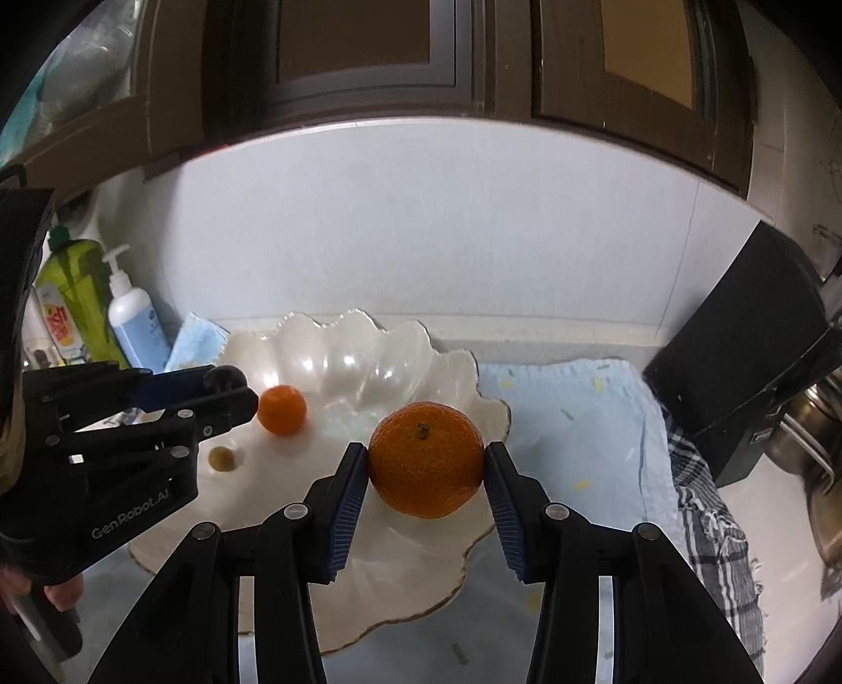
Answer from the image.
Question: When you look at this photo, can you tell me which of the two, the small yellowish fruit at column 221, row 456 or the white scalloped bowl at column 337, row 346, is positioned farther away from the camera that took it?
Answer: The farther one is the white scalloped bowl.

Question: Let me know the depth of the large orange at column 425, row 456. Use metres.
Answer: Estimated at 0.105 m.

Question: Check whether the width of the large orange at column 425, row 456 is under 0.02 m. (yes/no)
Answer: No

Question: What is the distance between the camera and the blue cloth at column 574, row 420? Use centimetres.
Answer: Roughly 27.0 cm from the viewpoint.

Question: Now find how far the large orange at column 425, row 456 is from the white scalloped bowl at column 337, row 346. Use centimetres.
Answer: It comes to 21.9 cm.

